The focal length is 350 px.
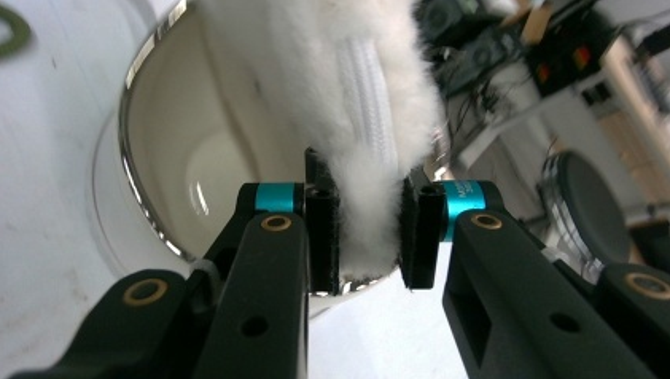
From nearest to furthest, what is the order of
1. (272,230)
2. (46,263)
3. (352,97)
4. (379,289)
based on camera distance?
1. (272,230)
2. (352,97)
3. (46,263)
4. (379,289)

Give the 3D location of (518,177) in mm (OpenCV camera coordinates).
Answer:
(870, -56, 1641)

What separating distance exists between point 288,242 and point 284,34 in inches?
2.41

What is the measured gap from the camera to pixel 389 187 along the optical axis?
0.101 m

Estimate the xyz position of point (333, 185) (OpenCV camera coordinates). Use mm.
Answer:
(0, -1, 95)

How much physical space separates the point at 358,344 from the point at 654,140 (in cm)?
113.1

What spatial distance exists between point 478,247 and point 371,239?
0.040 meters

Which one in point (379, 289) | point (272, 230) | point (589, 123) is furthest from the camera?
point (589, 123)

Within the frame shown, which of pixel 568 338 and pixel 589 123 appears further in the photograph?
pixel 589 123

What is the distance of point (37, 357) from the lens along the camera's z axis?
0.133 meters

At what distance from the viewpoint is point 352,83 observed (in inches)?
3.77

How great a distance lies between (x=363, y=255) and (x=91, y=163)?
142 mm

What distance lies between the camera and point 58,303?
0.141m

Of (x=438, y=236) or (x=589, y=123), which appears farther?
(x=589, y=123)

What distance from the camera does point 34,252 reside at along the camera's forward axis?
14.2cm

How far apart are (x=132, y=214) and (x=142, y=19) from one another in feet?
0.405

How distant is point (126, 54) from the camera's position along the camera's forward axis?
0.191 metres

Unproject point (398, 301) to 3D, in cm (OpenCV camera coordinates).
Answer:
(4.6, 8.0, 24.7)

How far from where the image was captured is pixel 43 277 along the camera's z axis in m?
0.141

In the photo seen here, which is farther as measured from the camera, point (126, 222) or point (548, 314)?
point (126, 222)

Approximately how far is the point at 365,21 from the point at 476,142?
145.7 cm

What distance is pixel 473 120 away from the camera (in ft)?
5.279

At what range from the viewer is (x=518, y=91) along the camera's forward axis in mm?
1934
